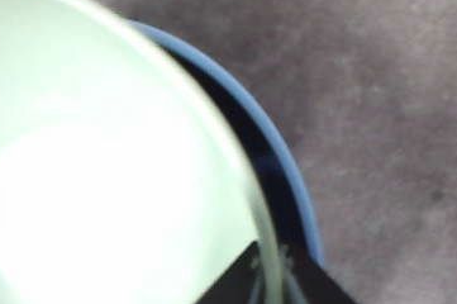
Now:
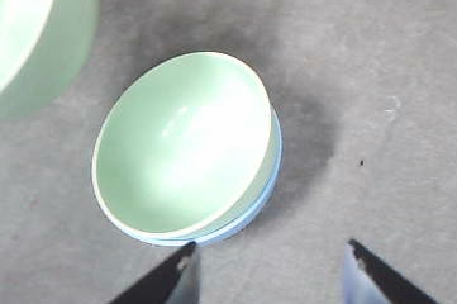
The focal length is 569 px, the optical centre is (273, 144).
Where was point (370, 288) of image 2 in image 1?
on the gripper
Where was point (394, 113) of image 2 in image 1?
out of view
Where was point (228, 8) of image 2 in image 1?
out of view
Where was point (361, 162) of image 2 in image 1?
out of view
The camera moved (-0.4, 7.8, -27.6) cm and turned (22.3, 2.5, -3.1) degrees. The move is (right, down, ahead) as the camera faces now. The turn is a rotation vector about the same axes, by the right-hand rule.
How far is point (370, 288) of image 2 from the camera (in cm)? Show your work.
Same point in image 1: it moves with the camera, so can't triangulate
Estimated depth ≈ 10.6 cm
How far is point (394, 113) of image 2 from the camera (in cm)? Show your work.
Same point in image 1: out of view, so can't triangulate
Estimated depth ≈ 44.1 cm
